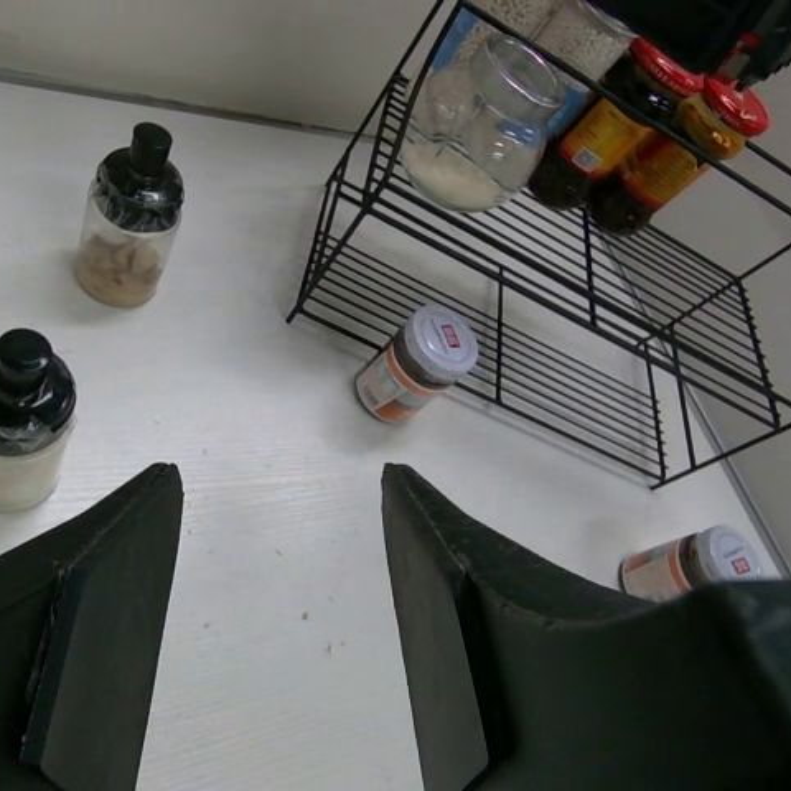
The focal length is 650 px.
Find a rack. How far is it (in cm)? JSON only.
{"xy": [361, 284], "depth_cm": 62.5}
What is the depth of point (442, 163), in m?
0.463
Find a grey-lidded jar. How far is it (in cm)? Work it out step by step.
Position in the image: (131, 223)
Edges: (86, 205), (178, 223)
Size in the image = √((178 − 86)² + (223 − 205)²) = 94 px
Physical size ≈ 6.1 cm
Distance = focal length × physical size / size in the image = 650 × 6.1 / 94 = 42.2 cm
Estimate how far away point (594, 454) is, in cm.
65.4
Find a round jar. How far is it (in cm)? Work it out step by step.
Position in the image: (430, 353)
Edges: (371, 412), (464, 320)
Size in the image = √((464 − 371)² + (412 − 320)²) = 131 px
Physical size ≈ 10.6 cm
Distance = focal length × physical size / size in the image = 650 × 10.6 / 131 = 52.6 cm
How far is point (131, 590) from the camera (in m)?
0.106
